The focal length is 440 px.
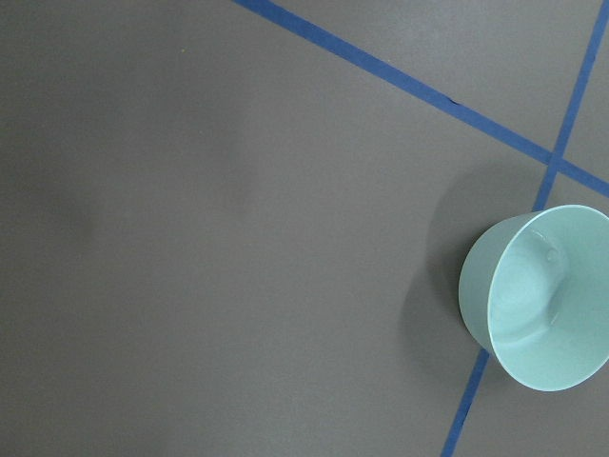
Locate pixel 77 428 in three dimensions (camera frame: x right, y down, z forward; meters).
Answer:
(-0.127, 0.111, 0.246)

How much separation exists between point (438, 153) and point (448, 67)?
2.21 inches

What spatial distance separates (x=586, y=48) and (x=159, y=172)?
310mm

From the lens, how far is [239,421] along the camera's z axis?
0.272 m

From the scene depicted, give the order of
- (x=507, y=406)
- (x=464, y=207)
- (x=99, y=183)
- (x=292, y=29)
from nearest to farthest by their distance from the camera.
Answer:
1. (x=99, y=183)
2. (x=292, y=29)
3. (x=464, y=207)
4. (x=507, y=406)

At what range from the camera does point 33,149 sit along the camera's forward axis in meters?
0.227

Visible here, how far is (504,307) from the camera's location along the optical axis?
0.316m

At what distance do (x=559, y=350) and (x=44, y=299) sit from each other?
33.3 centimetres

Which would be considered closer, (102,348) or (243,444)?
(102,348)

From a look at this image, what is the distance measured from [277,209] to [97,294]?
11.1 cm

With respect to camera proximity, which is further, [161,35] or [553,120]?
[553,120]

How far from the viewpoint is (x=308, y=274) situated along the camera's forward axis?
0.275 m

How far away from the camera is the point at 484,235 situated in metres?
0.298

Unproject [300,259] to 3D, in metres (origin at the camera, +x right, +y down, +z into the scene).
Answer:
(-0.003, 0.018, 0.273)

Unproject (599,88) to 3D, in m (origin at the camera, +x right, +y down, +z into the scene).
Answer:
(0.217, -0.105, 0.324)

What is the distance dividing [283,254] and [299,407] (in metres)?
0.099

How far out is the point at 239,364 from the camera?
0.268 m

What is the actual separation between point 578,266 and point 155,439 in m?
0.307

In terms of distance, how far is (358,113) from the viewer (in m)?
0.274

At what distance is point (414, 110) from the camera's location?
11.19 inches

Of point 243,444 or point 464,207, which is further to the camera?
point 464,207

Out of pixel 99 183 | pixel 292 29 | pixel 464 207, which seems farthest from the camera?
pixel 464 207

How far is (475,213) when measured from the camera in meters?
0.305
